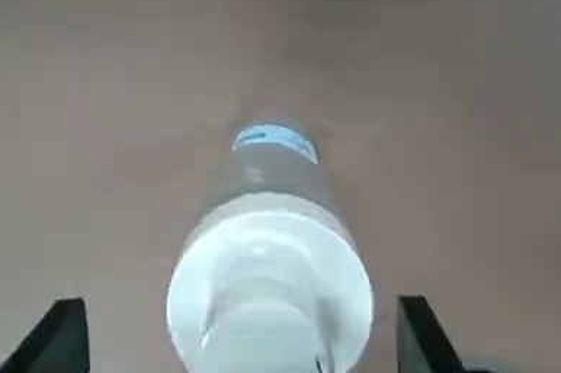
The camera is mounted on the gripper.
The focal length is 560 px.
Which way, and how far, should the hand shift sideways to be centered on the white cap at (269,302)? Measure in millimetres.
right: 7mm
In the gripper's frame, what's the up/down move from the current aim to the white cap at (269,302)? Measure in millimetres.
up: 17mm
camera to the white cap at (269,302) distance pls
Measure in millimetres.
~121mm
